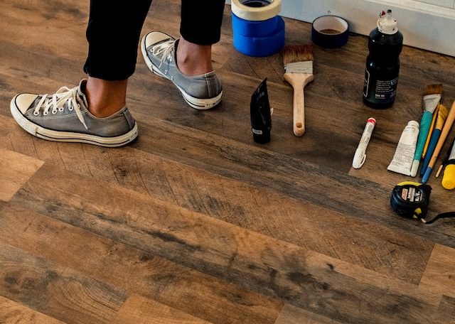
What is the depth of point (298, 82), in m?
2.088
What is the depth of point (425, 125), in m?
1.960
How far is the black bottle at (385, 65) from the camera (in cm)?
195.1
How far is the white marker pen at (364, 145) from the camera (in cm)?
193.0
